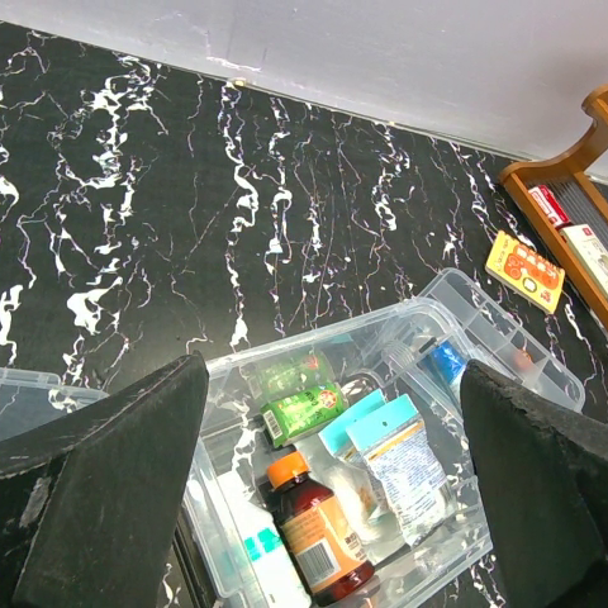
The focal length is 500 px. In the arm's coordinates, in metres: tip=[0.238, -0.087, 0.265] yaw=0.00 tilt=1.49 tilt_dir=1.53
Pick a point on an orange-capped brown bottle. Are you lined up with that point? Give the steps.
Orange-capped brown bottle: pixel (324, 545)
Going straight down, the gripper lands at: (192, 527)
Offset right in the picture ≈ 0.082 m
Offset up in the picture ≈ -0.012 m
Picture right, in the arm's axes = (cos(yaw), sin(yaw)) = (cos(0.00), sin(0.00)) = (1.000, 0.000)
Picture up, in the arm's axes = (-sin(yaw), cos(yaw)) = (0.000, 1.000)
Move = offset right * picture right + offset up * picture up = 0.082 * (1.000, 0.000) + (-0.012) * (0.000, 1.000) = (0.082, -0.012) m
New position = tip + move = (0.238, -0.087) + (0.082, -0.012) = (0.320, -0.099) m
Length of the move = sqrt(0.082^2 + (-0.012)^2) = 0.083 m
Lined up (within 0.02 m)? 0.083 >= 0.02, so no
